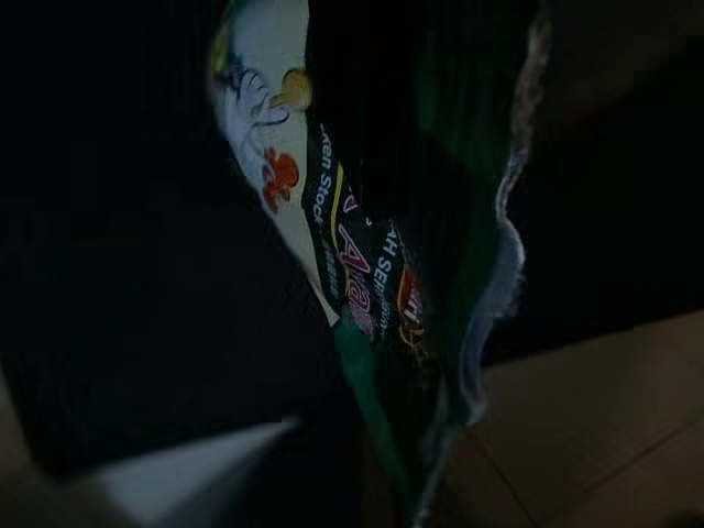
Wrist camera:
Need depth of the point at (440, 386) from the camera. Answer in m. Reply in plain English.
It's about 0.097 meters away.
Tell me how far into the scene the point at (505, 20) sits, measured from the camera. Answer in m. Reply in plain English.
The point at (505, 20) sits about 0.060 meters away.
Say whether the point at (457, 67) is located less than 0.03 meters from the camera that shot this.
no
